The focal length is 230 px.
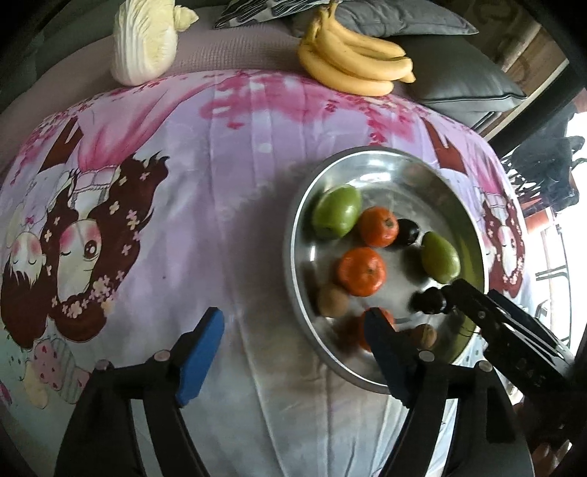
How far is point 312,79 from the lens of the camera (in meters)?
0.266

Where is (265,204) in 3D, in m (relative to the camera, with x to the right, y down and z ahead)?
(-0.025, -0.044, 0.200)

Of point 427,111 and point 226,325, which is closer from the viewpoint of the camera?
point 226,325

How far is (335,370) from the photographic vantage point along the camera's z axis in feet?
0.467

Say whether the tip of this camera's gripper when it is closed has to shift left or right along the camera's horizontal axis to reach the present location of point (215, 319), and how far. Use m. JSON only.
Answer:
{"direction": "left", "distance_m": 0.038}

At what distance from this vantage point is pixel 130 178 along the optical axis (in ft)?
0.591

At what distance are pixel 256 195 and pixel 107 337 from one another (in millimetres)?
192

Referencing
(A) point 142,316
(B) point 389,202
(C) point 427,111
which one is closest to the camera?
(A) point 142,316

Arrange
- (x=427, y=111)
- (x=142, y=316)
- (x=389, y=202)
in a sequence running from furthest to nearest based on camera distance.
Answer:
(x=427, y=111)
(x=389, y=202)
(x=142, y=316)

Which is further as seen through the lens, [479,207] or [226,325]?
[479,207]

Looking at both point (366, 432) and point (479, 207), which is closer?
point (366, 432)

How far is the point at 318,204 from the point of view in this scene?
18.7 cm

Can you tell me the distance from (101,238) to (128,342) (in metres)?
0.102

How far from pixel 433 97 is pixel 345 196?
0.348m

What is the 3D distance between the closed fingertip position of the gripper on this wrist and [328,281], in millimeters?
68

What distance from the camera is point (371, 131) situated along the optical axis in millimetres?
254

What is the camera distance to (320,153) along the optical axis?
0.227 meters

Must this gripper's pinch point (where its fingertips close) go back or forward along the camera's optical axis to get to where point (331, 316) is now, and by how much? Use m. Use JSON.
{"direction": "forward", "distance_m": 0.045}

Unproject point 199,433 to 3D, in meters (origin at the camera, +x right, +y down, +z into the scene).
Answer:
(-0.080, 0.153, 0.134)

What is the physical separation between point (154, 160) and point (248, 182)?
109mm

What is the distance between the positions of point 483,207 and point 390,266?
243mm

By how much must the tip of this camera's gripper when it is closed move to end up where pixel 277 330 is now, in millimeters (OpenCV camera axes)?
(-13, 27, 43)

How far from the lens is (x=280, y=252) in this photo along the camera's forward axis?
191mm

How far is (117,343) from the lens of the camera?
0.458 feet

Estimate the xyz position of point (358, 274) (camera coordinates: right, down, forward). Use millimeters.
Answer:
(51, 17, 173)

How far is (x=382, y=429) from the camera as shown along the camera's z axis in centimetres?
16.3
